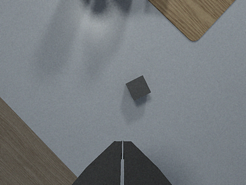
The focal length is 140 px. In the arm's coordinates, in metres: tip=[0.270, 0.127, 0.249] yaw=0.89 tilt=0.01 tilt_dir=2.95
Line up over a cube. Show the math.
Cube: pixel (138, 88)
Spot straight below the gripper: (123, 107)
Error right in the picture ≈ 0.028 m
Error up in the picture ≈ 0.045 m
Picture right, in the arm's axes = (cos(yaw), sin(yaw)) = (cos(0.89), sin(0.89)) = (0.629, 0.777)
Picture up, in the arm's axes = (-sin(yaw), cos(yaw)) = (-0.777, 0.629)
Move = error right · picture right + error up · picture up = 0.028 · (0.629, 0.777) + 0.045 · (-0.777, 0.629) = (-0.017, 0.050) m
Goal = tip + move = (0.270, 0.127) + (-0.017, 0.050) = (0.253, 0.177) m
Distance to move = √((-0.017)² + 0.050²) = 0.053 m
Already lined up (within 0.02 m)? 0.053 ≥ 0.02, so no
